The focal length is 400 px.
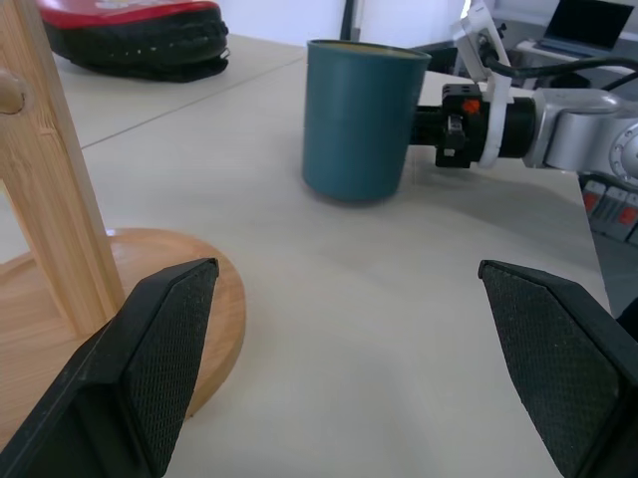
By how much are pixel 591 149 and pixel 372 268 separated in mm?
189

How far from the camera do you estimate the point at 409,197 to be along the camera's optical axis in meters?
0.309

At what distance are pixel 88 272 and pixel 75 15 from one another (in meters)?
0.431

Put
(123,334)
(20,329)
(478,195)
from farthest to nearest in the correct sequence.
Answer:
(478,195)
(20,329)
(123,334)

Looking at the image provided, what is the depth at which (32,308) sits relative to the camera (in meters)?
0.181

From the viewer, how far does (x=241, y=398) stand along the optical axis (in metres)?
0.163

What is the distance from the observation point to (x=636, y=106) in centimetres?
27.7

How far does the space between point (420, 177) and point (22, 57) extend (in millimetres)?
285

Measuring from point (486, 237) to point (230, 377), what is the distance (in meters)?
0.200

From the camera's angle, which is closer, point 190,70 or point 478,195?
point 478,195

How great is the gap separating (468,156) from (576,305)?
0.846 feet

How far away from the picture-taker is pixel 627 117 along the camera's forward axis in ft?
0.873

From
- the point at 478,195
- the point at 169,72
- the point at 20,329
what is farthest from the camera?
the point at 169,72

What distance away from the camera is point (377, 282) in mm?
227

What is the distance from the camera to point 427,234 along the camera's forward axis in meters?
0.272

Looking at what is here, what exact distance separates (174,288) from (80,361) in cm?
2.1

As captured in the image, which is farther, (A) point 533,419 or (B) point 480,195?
(B) point 480,195

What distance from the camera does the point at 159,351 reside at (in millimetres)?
67

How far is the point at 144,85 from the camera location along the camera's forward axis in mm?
482

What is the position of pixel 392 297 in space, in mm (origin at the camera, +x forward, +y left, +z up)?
(218, -41, -31)

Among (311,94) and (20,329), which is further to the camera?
(311,94)

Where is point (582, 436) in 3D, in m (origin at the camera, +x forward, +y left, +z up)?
(0.064, -0.044, -0.033)

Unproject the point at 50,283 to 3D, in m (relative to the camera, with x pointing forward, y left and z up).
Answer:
(0.145, 0.100, -0.016)
